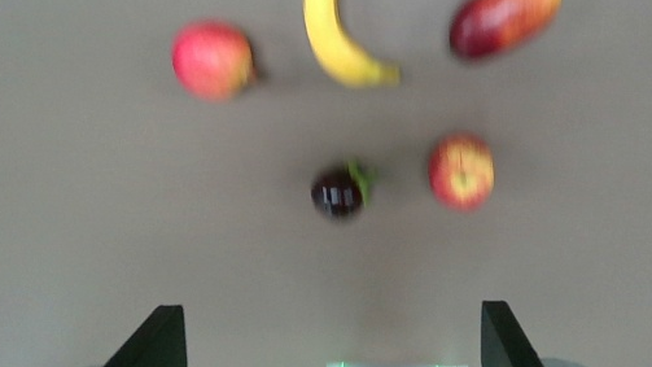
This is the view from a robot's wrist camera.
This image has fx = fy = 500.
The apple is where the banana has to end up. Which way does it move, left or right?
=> Right
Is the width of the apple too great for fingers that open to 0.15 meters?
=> No
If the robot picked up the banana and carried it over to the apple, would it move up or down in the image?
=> Down
